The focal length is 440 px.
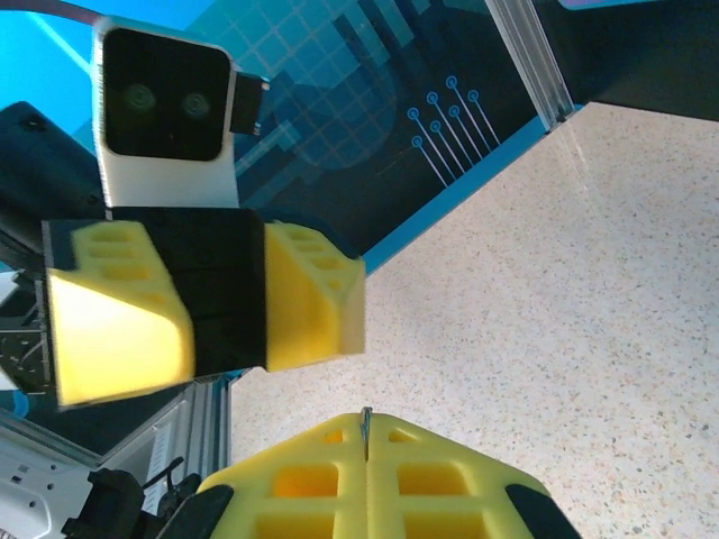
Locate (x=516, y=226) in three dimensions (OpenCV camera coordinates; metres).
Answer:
(0.195, -0.060, 0.552)

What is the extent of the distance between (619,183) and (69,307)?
0.547 m

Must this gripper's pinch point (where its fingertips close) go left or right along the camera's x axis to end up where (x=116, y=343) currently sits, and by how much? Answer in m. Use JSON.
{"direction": "left", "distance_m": 0.056}

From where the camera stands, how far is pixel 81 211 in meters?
0.206

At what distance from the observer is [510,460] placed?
0.360 m

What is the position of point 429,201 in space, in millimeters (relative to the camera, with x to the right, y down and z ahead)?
(116, -122, 742)

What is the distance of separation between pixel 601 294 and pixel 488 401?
0.484 feet

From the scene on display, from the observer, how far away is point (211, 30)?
56.2 cm

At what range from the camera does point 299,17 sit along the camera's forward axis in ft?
1.901

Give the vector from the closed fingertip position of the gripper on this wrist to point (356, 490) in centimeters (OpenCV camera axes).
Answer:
(-0.2, -0.4, -3.0)

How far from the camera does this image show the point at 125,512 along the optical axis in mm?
453

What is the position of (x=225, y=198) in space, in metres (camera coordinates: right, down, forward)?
(-0.055, -0.031, 0.179)

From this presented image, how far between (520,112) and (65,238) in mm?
728

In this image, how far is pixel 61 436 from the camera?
771mm

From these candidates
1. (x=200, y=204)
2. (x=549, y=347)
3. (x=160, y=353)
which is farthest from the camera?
(x=549, y=347)

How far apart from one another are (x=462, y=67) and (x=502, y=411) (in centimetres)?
50.8

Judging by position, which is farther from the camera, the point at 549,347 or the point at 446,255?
the point at 446,255

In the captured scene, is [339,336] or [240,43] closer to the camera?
[339,336]

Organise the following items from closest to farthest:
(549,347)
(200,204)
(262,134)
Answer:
(200,204) → (549,347) → (262,134)

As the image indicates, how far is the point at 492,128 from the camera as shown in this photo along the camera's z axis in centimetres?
71.2

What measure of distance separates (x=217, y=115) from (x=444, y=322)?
0.400 metres

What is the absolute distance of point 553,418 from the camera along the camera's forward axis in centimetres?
36.3

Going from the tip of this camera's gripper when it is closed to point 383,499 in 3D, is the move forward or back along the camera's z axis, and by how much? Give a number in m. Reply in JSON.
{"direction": "back", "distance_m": 0.033}

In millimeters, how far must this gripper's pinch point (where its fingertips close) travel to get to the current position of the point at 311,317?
47

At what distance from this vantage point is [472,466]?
68 millimetres

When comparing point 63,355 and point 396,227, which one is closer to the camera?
point 63,355

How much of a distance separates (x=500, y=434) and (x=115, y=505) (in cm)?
39.5
